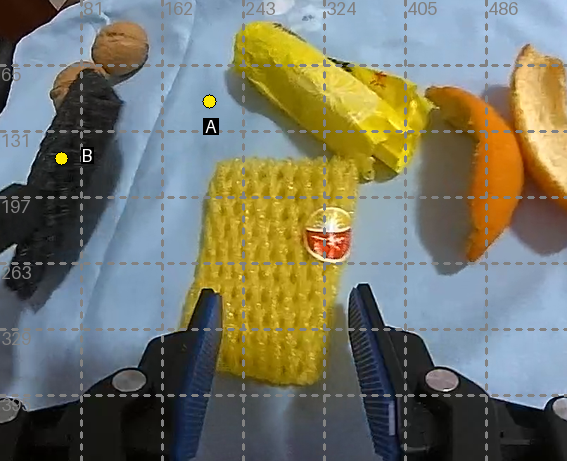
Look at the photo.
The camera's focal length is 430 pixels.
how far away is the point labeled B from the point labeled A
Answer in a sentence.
A straight line from the point labeled A to the point labeled B would be 7.9 centimetres long.
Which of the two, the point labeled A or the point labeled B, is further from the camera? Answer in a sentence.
Seen from the camera, of the point labeled A and the point labeled B the further one is the point labeled A.
